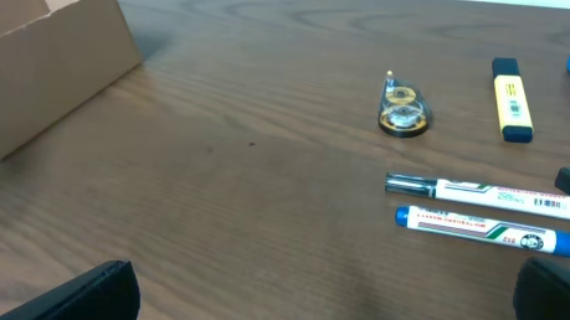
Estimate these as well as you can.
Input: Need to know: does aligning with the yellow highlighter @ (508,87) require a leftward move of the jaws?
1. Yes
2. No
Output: 2
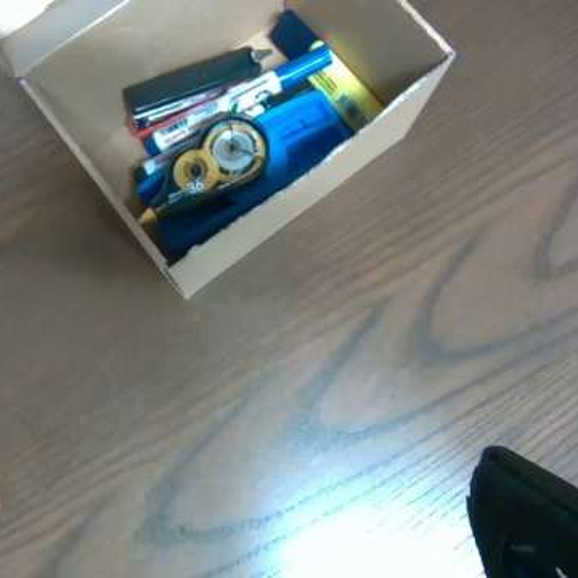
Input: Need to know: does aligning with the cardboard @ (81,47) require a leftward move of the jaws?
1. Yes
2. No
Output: 1
